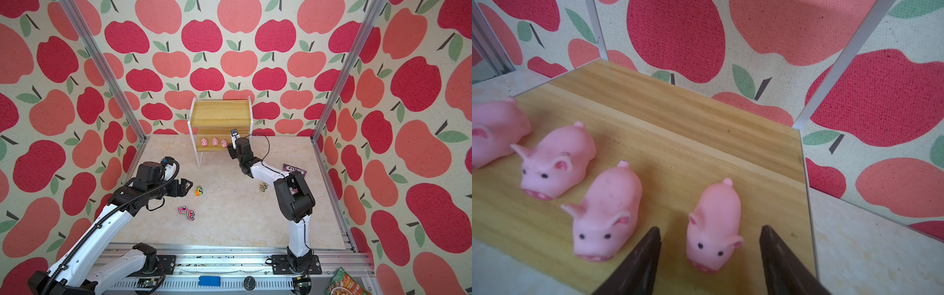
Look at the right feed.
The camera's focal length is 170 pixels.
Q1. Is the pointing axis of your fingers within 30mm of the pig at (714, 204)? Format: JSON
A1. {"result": true}

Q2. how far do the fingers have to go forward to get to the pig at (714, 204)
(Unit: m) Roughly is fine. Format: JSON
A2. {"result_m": 0.01}

